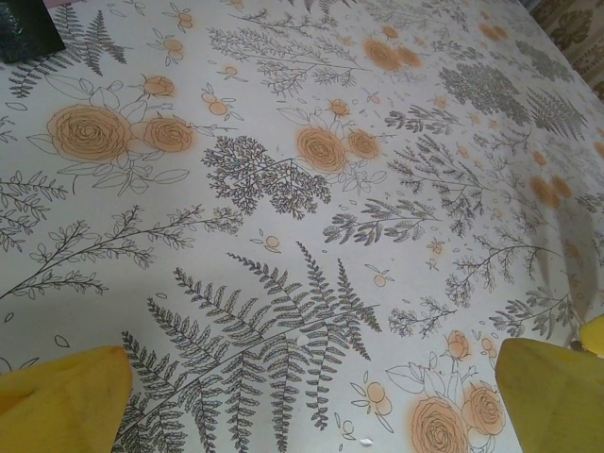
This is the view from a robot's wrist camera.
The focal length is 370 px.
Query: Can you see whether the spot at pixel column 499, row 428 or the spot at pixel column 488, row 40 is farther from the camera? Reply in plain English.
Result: Of the spot at pixel column 499, row 428 and the spot at pixel column 488, row 40, the more remote from the camera is the spot at pixel column 488, row 40.
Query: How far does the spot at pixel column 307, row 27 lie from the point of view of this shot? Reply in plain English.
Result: The spot at pixel column 307, row 27 has a depth from the camera of 343 millimetres.
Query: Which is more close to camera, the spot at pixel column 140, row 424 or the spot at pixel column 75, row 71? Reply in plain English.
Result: Weighing the spot at pixel column 140, row 424 against the spot at pixel column 75, row 71 for camera distance, the nearer is the spot at pixel column 140, row 424.
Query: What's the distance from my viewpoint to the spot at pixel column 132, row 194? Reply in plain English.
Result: The spot at pixel column 132, row 194 is at a depth of 193 millimetres.
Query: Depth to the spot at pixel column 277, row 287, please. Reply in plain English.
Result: The spot at pixel column 277, row 287 appears at a camera distance of 202 millimetres.
